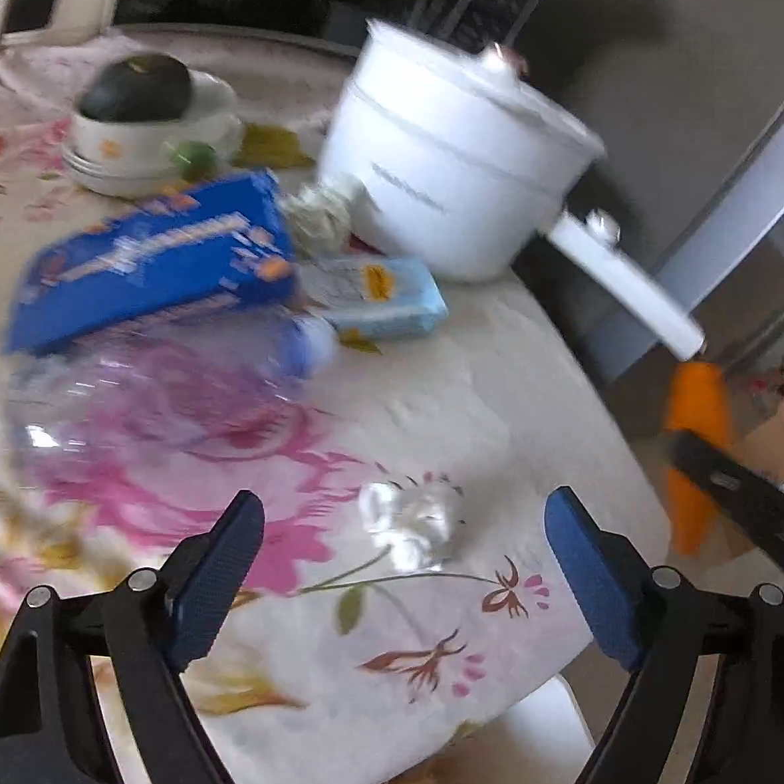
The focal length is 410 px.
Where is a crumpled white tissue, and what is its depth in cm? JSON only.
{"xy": [413, 517], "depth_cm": 18.8}
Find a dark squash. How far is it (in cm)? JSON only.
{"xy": [137, 102], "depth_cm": 21.0}
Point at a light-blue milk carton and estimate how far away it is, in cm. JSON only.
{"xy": [377, 294], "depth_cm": 27.9}
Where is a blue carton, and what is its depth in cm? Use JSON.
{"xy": [154, 268], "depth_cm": 18.4}
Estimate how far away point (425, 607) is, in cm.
19.3
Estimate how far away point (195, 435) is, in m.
0.196
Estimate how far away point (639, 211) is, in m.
0.422
